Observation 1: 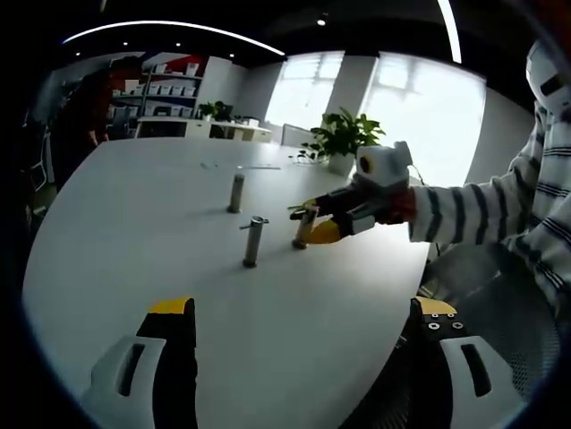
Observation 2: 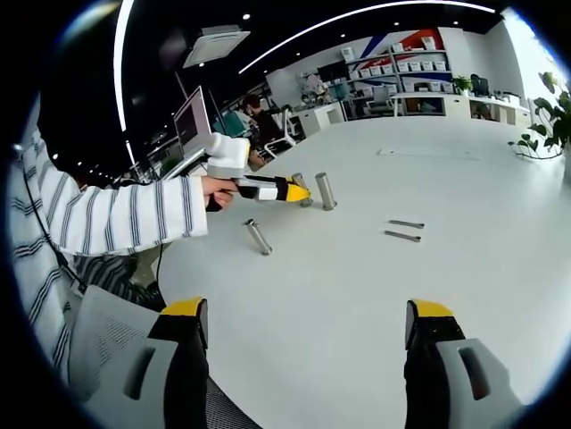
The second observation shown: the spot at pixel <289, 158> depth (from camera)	70 cm
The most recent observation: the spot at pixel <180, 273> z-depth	33 cm
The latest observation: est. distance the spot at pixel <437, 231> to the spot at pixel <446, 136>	46 cm
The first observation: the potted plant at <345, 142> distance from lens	88 cm
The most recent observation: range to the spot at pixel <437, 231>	20 cm
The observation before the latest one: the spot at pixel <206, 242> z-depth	24 cm
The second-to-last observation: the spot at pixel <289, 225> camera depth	35 cm
